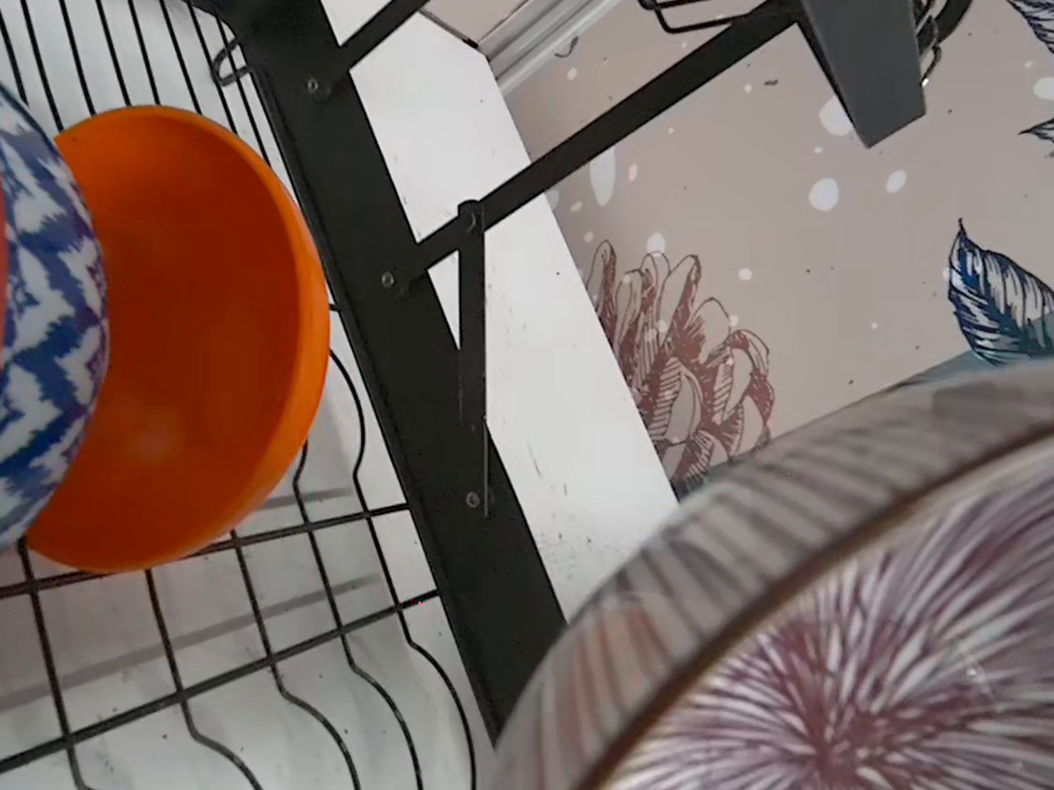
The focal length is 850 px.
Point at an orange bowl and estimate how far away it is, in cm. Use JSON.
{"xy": [220, 323], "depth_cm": 22.6}
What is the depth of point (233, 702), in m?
0.27
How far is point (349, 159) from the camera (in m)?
0.38
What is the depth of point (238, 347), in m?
0.22
